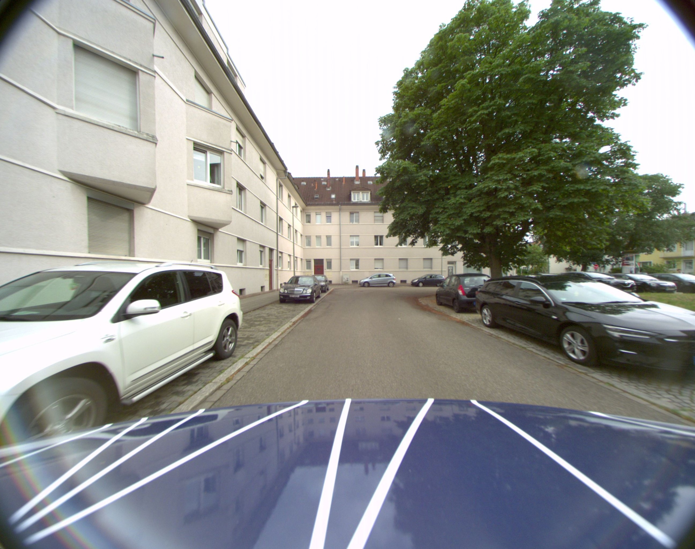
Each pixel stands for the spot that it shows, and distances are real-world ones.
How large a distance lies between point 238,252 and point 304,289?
4.69 meters

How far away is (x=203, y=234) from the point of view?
10.3 meters

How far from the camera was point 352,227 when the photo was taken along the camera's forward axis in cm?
3212

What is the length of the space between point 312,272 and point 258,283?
15707 millimetres

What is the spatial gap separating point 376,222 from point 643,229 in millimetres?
33021

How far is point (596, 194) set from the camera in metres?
10.5

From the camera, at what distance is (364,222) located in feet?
103

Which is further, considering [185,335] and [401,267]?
[401,267]

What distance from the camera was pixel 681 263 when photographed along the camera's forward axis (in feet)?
128

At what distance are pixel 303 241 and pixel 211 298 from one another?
27.4m

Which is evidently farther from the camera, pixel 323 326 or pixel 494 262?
pixel 494 262

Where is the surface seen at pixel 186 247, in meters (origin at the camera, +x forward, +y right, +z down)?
(9.09, -6.04, -1.13)

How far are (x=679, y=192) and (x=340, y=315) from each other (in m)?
44.7

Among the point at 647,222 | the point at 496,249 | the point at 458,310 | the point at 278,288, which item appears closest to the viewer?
the point at 458,310

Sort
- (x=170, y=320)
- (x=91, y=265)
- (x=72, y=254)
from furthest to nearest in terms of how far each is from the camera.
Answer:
1. (x=91, y=265)
2. (x=72, y=254)
3. (x=170, y=320)

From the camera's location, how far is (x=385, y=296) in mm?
16961

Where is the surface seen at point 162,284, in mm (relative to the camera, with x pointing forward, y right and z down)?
(3244, -2473, 94)

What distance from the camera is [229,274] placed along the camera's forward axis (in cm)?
1222

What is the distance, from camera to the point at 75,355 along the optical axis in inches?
80.9

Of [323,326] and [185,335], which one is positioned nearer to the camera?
[185,335]

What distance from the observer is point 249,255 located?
14635 mm

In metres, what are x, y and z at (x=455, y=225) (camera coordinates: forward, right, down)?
(12.48, 5.45, -2.63)

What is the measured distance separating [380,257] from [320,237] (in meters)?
8.18
